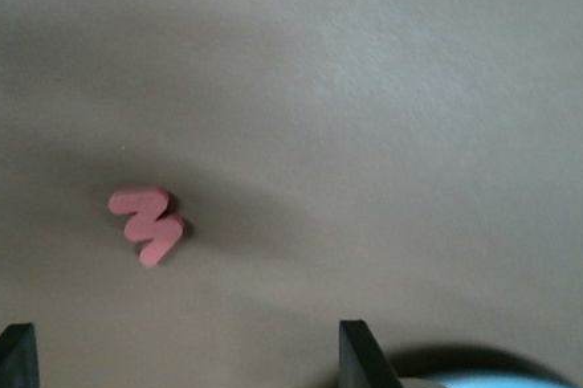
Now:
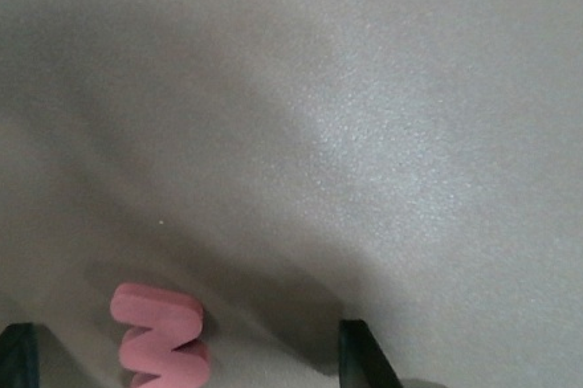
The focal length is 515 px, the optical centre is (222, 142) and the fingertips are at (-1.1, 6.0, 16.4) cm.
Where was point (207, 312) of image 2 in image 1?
[171, 193]
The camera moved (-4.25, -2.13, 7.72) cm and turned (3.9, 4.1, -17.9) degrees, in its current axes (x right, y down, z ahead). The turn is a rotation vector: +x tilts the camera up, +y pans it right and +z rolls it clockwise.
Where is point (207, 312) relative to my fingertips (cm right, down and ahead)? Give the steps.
In image 1: (171, 193)
Lens distortion: small
Corrected for the turn = (171, 193) rotated by (-3.9, -4.1, 17.9) degrees = (114, 205)
Parallax in y = 205 − 312 = -107 px
Pixels from centre = 205 − 142 = 63 px
Depth = (focal length × move down − pixels from centre × move ahead) ÷ parallax = (515 × (-2.13) − 63 × 7.72) ÷ (-107) = (-1096.95 − 486.36) ÷ (-107) = -1583.31 ÷ (-107) = 14.8 cm
Right of the camera = (x − centre x) × depth ÷ focal length = (207 − 222) × 14.8 ÷ 515 = -0.4 cm
Down from the camera = (y − centre y) × depth ÷ focal length = (312 − 142) × 14.8 ÷ 515 = 4.9 cm
From the fingertips = (right, down, depth) − fingertips = (-0.4, 4.9, 14.8) − (-1.1, 6.0, 16.4) = (0.7, -1.1, -1.6) cm
If I closed now, would that point be between the fingertips? maybe
